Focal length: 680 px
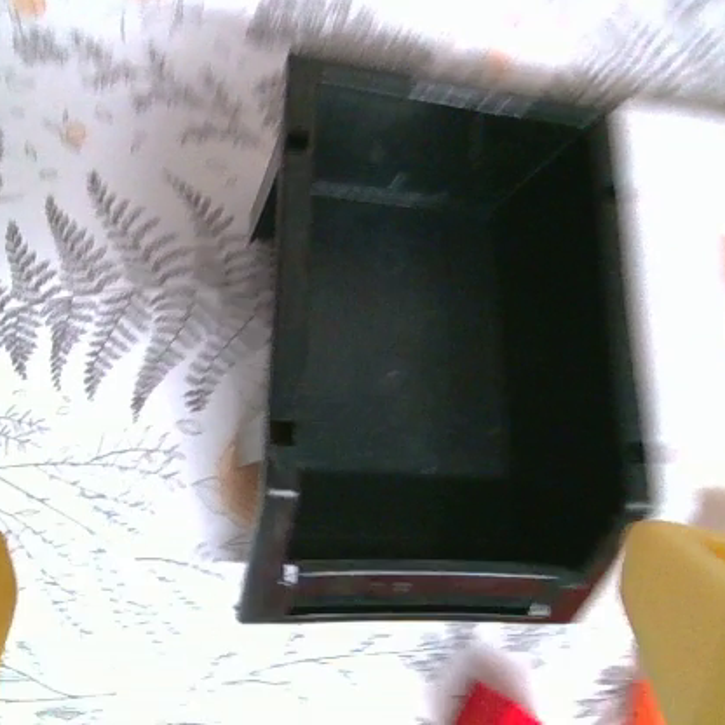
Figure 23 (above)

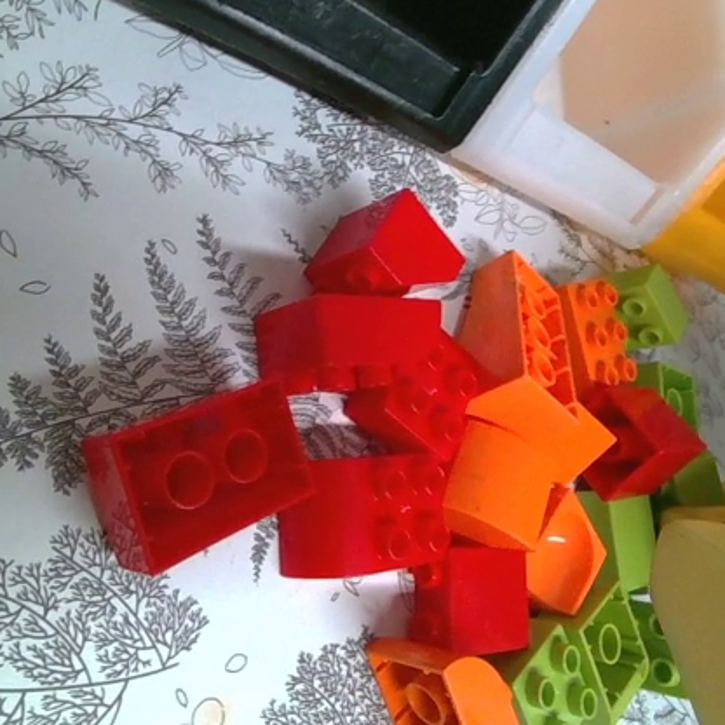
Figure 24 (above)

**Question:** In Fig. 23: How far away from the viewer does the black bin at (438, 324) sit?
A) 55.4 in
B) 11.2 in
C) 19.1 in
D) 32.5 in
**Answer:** B)

